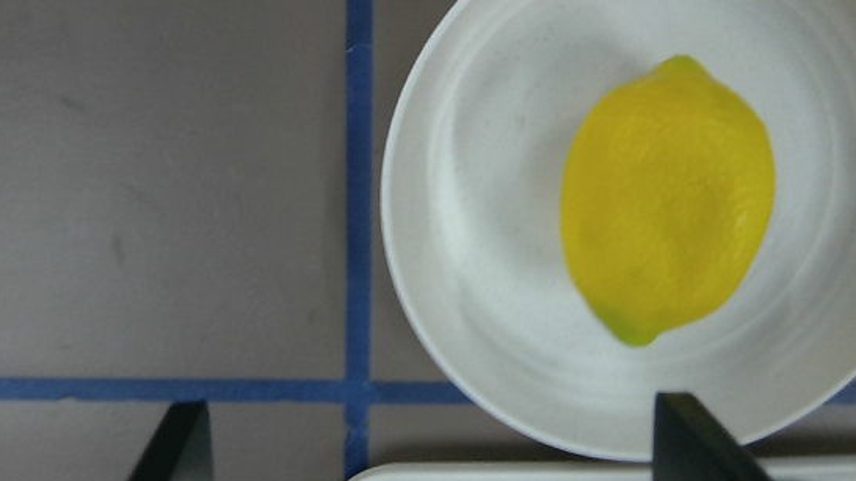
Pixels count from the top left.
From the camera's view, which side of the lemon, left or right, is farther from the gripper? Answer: right
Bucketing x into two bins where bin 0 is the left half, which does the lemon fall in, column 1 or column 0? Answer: column 1
